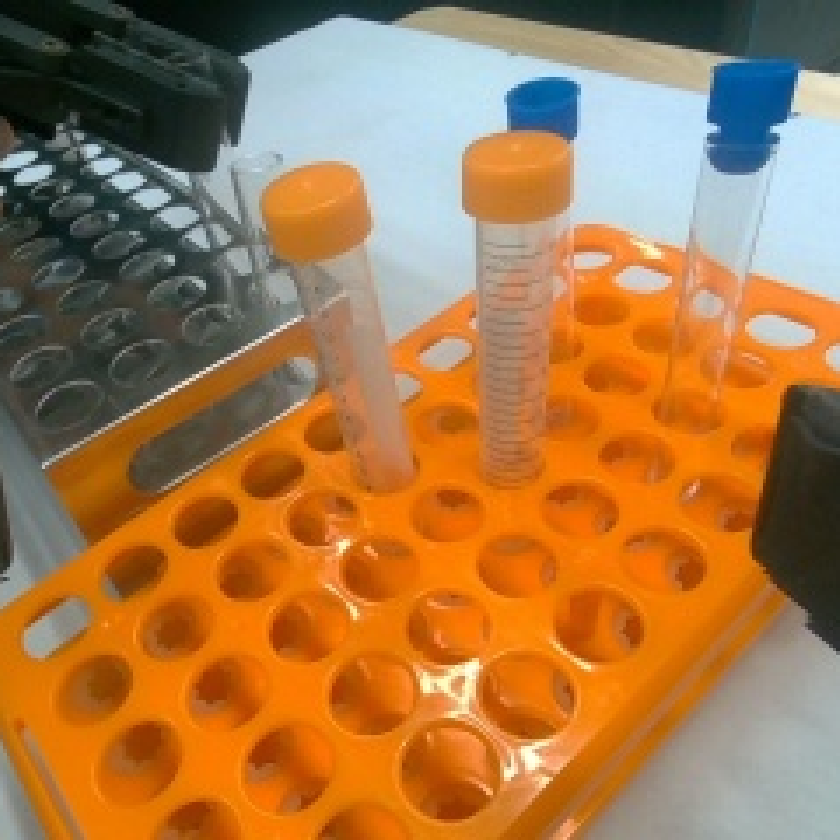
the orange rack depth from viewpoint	165 millimeters.
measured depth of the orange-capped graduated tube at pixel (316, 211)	143 millimeters.
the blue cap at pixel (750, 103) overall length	21 millimeters.
